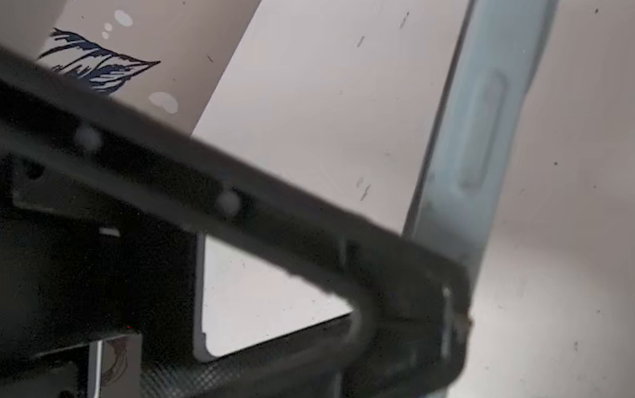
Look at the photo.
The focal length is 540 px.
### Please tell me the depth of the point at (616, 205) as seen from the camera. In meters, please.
The camera is 0.193 m from the point at (616, 205).

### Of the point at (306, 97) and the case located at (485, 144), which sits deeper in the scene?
That would be the point at (306, 97).

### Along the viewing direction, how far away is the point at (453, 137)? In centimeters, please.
8.0 cm or so.

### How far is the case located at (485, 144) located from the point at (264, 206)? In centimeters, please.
I'd say 3.4 cm.

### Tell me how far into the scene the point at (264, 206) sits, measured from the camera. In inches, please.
About 2.7 in from the camera.

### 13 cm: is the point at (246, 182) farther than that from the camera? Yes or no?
No

